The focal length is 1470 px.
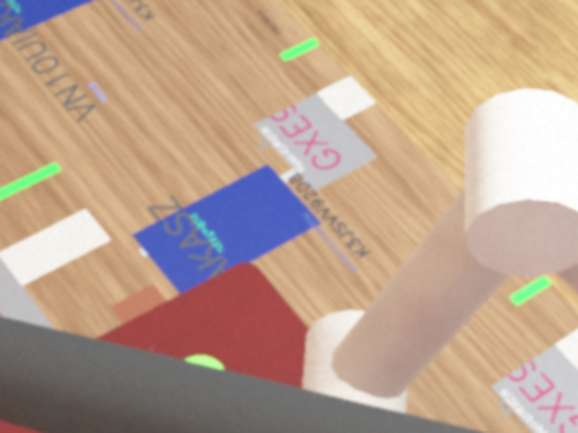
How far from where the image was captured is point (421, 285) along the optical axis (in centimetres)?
87.2

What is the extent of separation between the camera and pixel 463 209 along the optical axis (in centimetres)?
82.7

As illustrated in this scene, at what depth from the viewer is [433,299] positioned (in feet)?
2.856

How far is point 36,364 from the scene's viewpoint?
0.563 m

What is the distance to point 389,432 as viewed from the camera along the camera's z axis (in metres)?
0.475

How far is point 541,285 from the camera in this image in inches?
50.40

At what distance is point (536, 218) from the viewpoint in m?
0.778
